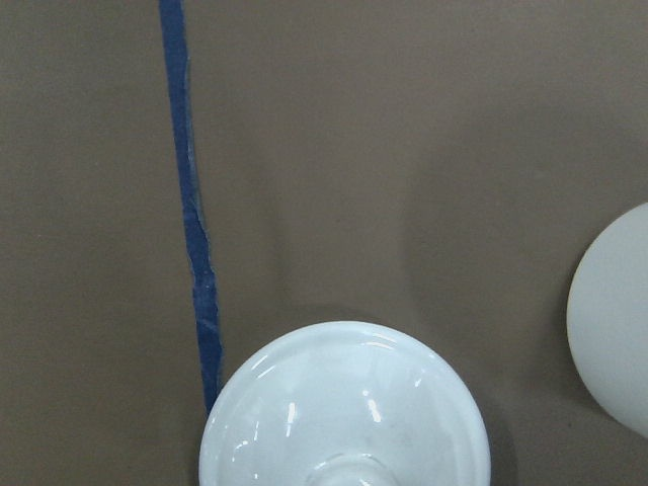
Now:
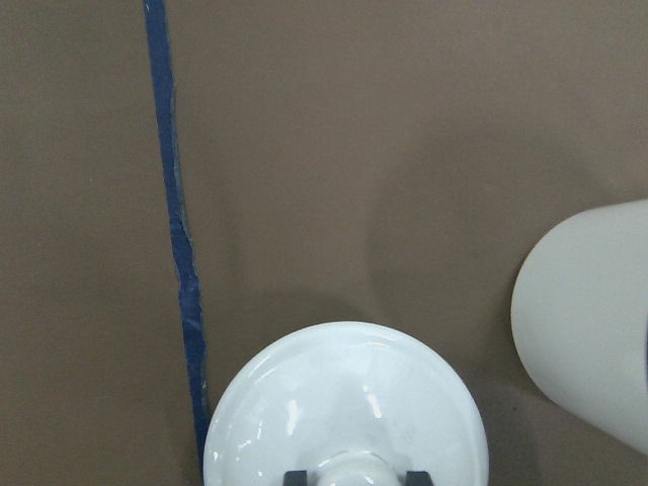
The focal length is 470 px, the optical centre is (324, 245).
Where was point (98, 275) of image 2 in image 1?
[104, 270]
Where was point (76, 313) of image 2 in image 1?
[80, 312]
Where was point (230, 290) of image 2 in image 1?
[249, 287]
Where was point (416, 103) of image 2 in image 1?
[460, 79]
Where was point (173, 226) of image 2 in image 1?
[187, 216]
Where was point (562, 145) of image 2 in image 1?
[626, 126]
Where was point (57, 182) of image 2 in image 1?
[59, 167]
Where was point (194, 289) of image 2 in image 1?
[210, 286]
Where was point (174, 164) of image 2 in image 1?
[188, 147]
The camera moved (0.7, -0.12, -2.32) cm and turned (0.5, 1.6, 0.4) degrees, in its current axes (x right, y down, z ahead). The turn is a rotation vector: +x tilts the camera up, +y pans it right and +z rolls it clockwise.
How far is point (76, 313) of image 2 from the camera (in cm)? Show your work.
Match in image 1: (80, 312)
Lens distortion: small
With the camera's turn undone = (80, 312) rotated by (-0.5, -1.6, -0.4) degrees = (63, 319)
Parallax in x = 63 - 76 = -13 px
Pixels from centre = 63 - 324 = -261 px
Depth = (focal length * move right - pixels from centre * move ahead) / parallax = (470 * 0.7 - (-261) * (-2.32)) / (-13) = (329 - 605.52) / (-13) = -276.52 / (-13) = 21.3 cm
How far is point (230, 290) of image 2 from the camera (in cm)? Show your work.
Match in image 1: (249, 287)
Lens distortion: small
With the camera's turn undone = (249, 287) rotated by (-0.5, -1.6, -0.4) degrees = (236, 292)
Parallax in x = 236 - 230 = 6 px, too small to triangulate
Depth: about 21.1 cm
